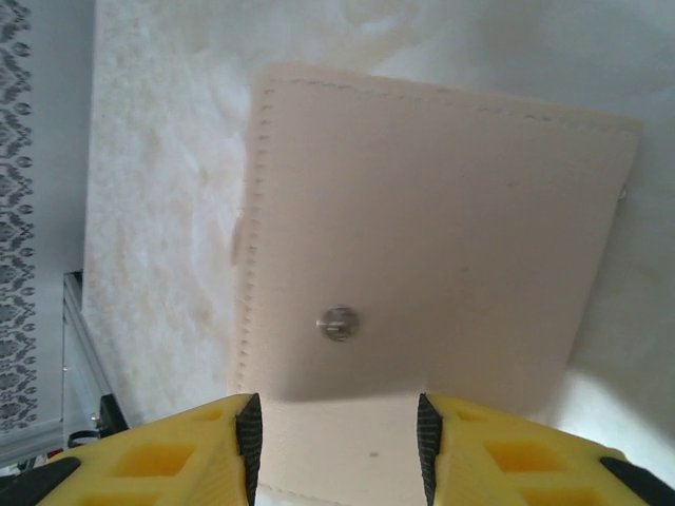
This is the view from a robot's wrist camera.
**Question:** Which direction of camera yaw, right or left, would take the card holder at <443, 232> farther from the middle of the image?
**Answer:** Left.

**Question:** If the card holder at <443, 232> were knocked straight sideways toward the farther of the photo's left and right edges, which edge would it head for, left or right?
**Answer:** Left.

